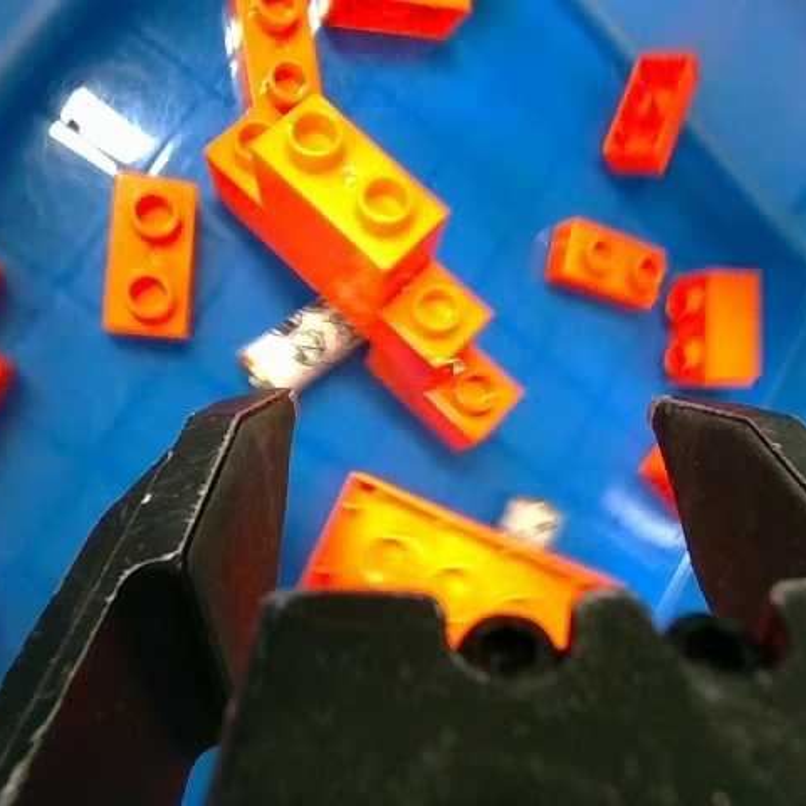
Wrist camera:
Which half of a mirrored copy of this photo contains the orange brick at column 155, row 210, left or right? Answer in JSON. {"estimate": "right"}
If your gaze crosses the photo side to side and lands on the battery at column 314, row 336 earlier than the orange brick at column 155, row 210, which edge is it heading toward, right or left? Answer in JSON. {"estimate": "left"}
